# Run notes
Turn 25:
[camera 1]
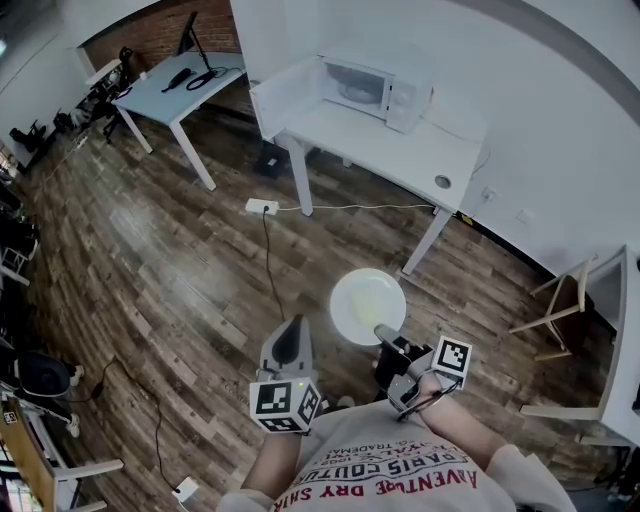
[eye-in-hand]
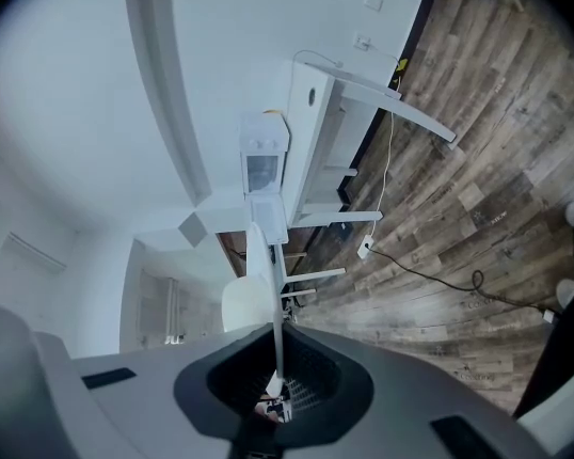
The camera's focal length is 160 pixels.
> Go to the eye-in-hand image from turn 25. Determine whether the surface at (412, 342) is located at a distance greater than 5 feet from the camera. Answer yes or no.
No
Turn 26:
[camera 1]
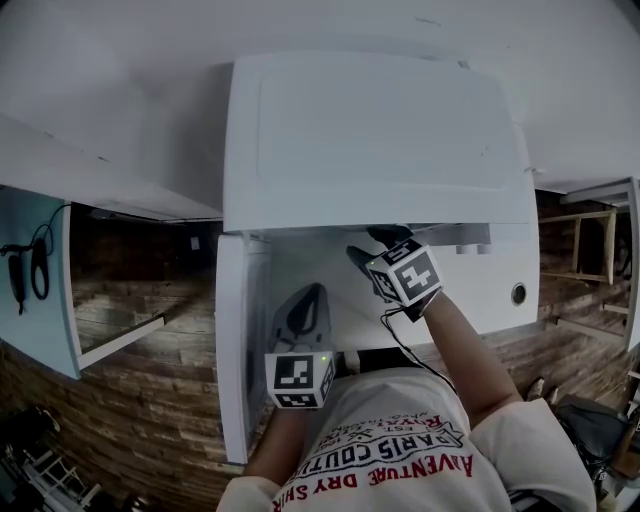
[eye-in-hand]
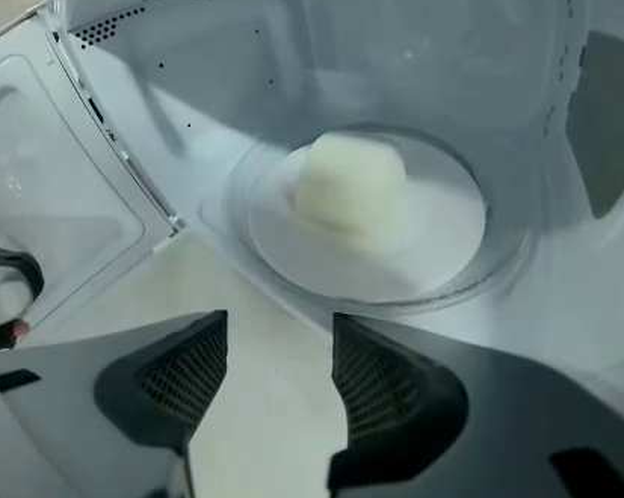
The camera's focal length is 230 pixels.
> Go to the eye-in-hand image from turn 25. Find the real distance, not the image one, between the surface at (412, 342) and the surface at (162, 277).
12.4 feet
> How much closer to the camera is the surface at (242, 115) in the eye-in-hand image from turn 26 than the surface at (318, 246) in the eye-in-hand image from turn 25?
7.2 feet
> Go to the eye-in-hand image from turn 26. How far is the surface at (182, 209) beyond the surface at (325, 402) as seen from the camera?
0.2 feet
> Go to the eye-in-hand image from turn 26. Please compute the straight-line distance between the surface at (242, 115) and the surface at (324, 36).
0.5 feet
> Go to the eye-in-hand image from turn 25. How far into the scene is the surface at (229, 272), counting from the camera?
9.3 feet
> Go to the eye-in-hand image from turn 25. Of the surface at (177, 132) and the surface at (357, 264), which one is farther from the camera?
The surface at (357, 264)
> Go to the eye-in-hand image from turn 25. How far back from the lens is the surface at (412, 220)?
2.9 feet
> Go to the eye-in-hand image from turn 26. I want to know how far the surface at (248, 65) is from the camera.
0.6 feet
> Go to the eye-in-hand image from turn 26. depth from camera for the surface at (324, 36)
0.7 feet
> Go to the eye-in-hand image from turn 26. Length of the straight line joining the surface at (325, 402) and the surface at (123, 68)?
0.9 feet
